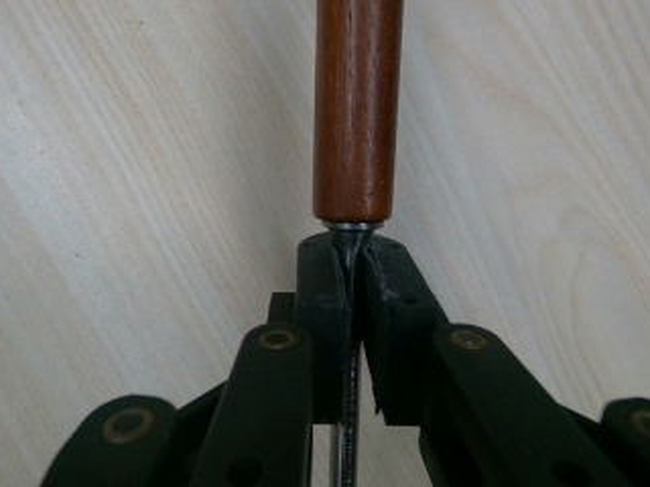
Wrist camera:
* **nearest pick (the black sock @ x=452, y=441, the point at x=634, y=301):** not in view
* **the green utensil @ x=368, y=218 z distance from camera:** not in view
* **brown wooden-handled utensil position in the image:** x=358, y=112
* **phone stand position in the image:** not in frame
